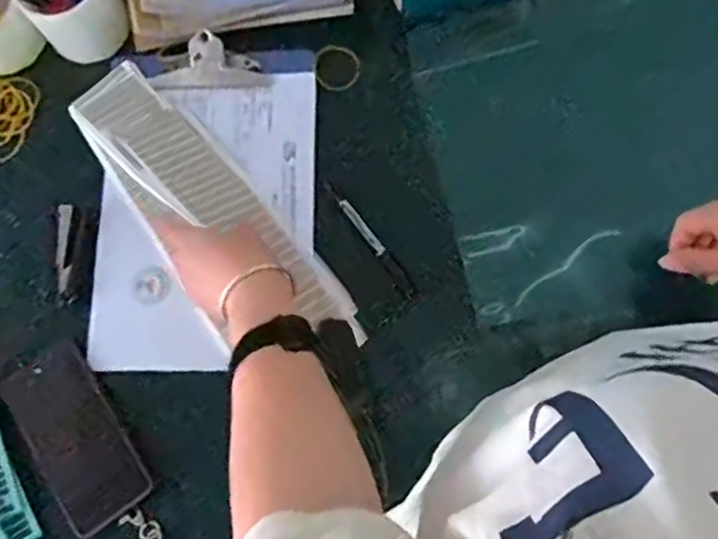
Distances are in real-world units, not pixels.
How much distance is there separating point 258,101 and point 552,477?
1.734 feet

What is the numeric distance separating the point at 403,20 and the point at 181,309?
351 millimetres

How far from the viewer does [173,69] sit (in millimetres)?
688

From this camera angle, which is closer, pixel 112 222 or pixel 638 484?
pixel 638 484

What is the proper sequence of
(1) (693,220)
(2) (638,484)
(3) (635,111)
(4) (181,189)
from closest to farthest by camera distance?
(2) (638,484)
(1) (693,220)
(4) (181,189)
(3) (635,111)

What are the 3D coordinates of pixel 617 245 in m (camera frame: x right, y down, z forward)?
(0.253, -0.024, 0.673)

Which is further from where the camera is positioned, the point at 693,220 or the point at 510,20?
the point at 510,20

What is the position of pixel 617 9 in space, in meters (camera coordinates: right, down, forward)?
(0.258, -0.260, 0.685)

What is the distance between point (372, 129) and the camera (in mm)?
677

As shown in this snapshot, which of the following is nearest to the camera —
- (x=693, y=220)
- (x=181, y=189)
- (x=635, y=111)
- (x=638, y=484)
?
(x=638, y=484)

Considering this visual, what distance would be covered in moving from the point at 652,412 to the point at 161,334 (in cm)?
49.7

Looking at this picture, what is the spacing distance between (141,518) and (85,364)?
0.147 meters

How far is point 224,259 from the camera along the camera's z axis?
1.848 ft

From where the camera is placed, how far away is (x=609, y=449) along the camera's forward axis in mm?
240

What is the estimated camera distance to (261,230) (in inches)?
25.25

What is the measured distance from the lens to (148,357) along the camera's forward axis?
2.112 feet

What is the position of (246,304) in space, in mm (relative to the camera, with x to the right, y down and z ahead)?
(-88, 27, 538)

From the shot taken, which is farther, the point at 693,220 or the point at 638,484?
the point at 693,220

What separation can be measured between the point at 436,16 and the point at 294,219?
0.243 metres

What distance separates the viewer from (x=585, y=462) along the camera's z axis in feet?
0.791

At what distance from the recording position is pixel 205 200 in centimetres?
64.0

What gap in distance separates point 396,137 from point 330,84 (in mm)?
84

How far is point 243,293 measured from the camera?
0.540 meters
